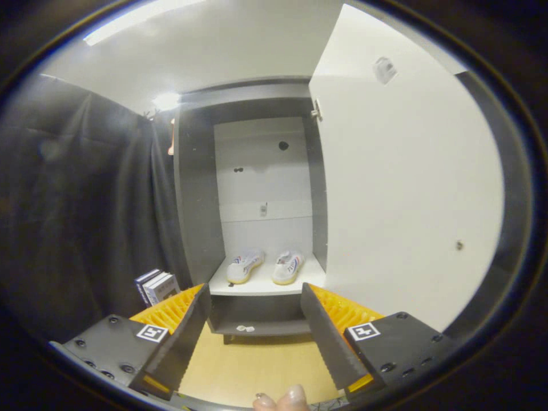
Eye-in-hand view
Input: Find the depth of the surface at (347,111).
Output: 247 millimeters
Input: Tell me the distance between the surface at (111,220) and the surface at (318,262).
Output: 938 millimeters
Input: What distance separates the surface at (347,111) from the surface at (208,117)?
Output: 482 millimeters
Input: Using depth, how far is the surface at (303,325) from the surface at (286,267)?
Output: 236 millimeters
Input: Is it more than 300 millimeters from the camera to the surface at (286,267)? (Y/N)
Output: Y
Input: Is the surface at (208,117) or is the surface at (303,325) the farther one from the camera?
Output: the surface at (208,117)
